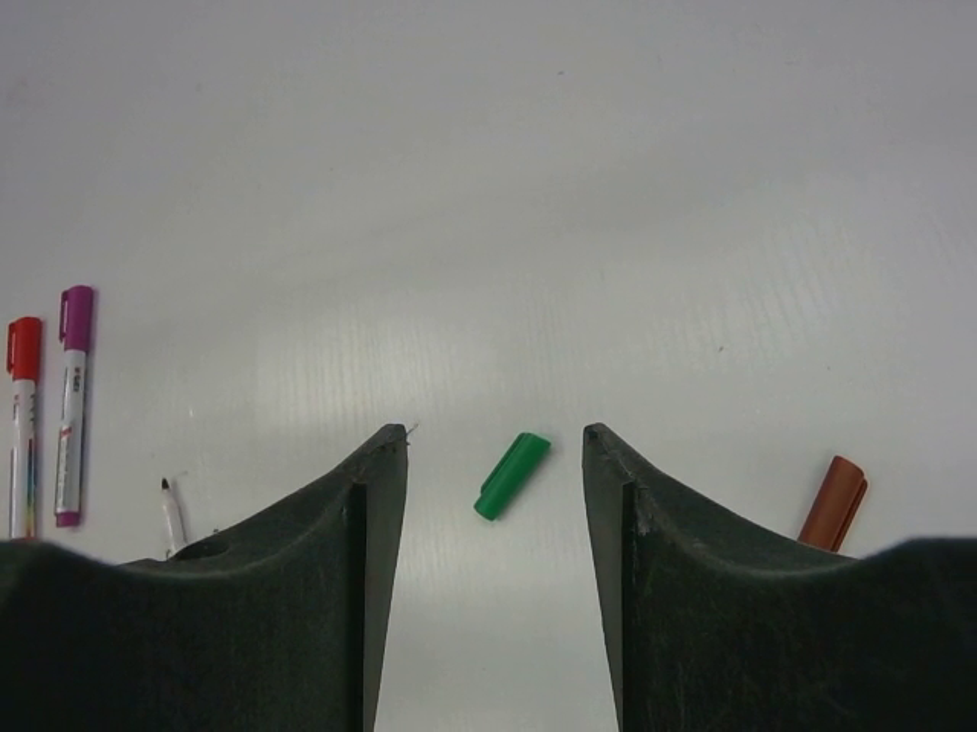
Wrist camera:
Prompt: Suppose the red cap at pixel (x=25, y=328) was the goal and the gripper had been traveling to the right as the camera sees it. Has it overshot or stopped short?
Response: overshot

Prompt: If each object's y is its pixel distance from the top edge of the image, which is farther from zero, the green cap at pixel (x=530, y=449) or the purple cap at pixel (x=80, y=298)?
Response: the green cap

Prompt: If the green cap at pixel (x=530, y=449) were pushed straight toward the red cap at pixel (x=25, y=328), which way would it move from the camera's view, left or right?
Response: left

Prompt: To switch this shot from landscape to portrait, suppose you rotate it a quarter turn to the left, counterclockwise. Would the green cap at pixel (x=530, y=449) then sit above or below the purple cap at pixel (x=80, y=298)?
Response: above

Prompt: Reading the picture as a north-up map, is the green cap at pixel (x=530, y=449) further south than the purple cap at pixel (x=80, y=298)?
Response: yes

